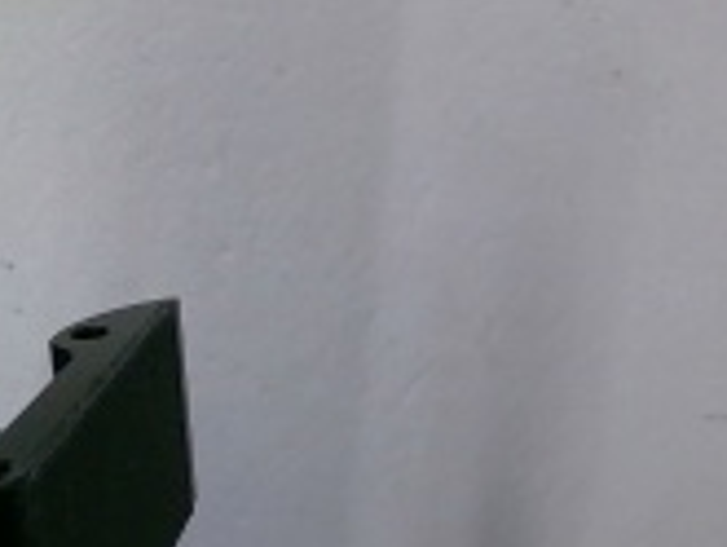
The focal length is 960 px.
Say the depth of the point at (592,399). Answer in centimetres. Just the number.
21.8

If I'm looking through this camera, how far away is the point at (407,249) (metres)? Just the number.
0.225

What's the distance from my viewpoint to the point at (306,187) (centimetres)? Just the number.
23.0

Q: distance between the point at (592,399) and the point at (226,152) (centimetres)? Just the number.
10.4

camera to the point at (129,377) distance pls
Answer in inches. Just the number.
3.7

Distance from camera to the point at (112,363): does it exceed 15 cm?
no

